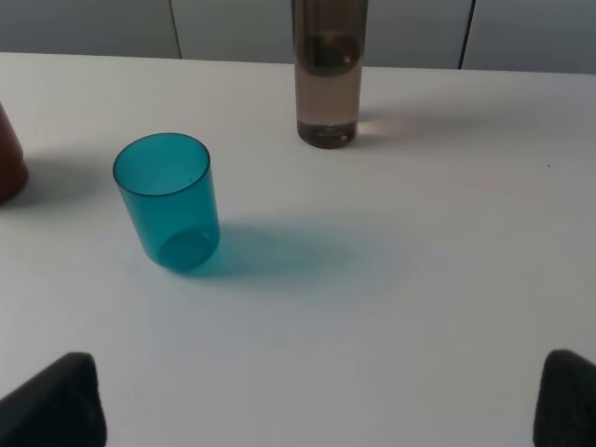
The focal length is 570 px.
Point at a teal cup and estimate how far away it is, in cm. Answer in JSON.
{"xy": [170, 200], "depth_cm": 39.6}
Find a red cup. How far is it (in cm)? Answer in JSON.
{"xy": [8, 155], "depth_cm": 50.4}
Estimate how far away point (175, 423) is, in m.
0.382
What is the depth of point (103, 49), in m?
0.856
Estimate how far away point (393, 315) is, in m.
0.440
